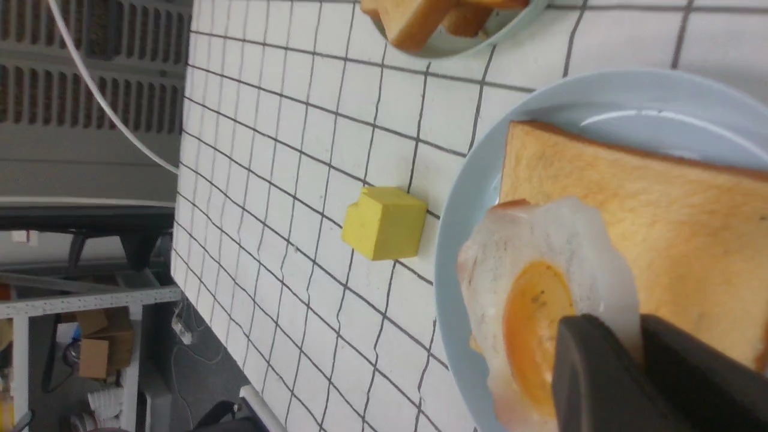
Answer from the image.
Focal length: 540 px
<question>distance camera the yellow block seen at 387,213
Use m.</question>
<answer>around 0.310 metres</answer>
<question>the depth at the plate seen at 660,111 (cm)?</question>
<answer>around 21.2 centimetres</answer>
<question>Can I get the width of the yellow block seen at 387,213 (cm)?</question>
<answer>around 4.7 centimetres</answer>
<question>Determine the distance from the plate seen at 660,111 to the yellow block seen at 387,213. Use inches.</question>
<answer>around 5.9 inches</answer>
